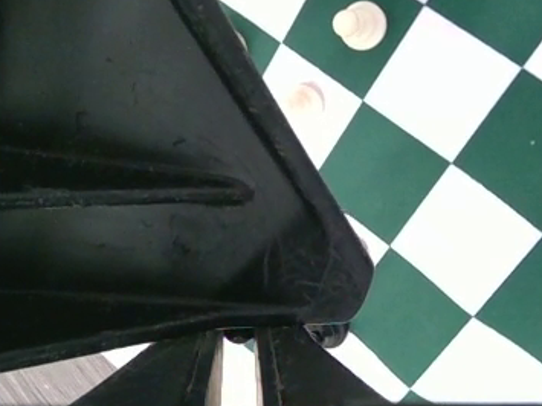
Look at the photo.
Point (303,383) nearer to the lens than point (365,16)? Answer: yes
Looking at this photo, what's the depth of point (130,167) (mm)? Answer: 88
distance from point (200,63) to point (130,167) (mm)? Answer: 17
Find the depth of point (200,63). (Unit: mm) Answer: 88
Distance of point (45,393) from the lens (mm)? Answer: 333
